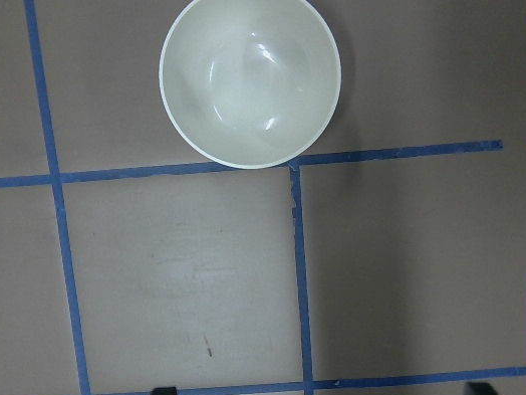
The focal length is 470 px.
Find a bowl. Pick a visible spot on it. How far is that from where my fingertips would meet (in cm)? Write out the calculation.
Where the fingertips would meet: pixel (317, 394), depth ~ 16.0 cm
Bowl: pixel (251, 68), depth ~ 44.7 cm
Forward = object depth - fingertip depth = 44.7 - 16.0 = 28.7 cm
Right of the fingertips ~ -4.1 cm
Down from the fingertips ~ -20.9 cm
Distance = sqrt(forward**2 + right**2 + down**2) = sqrt(28.7**2 + (-4.1)**2 + (-20.9)**2) = 35.7 cm
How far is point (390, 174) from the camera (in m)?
0.464
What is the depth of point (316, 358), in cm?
49.5
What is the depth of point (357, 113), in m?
0.456
